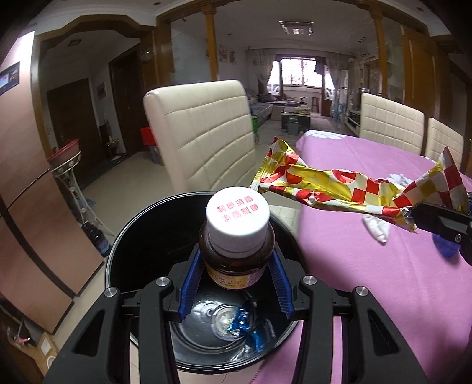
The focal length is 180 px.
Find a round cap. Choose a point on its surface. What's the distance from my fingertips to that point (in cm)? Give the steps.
Where the fingertips would meet: at (235, 248), depth: about 13.1 cm
Round cap: at (238, 214), depth: about 8.0 cm
Ahead = object depth - fingertip depth = 8.0 - 13.1 = -5.1 cm
Right of the fingertips: about 0.1 cm
Down from the fingertips: about -2.9 cm
Straight-line distance = sqrt(ahead^2 + right^2 + down^2) = sqrt((-5.1)^2 + 0.1^2 + (-2.9)^2) = 5.9 cm
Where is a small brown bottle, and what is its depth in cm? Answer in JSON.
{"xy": [236, 240], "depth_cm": 7.5}
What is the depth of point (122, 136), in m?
2.788
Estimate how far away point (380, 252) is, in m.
0.173
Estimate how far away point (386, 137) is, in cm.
61.6
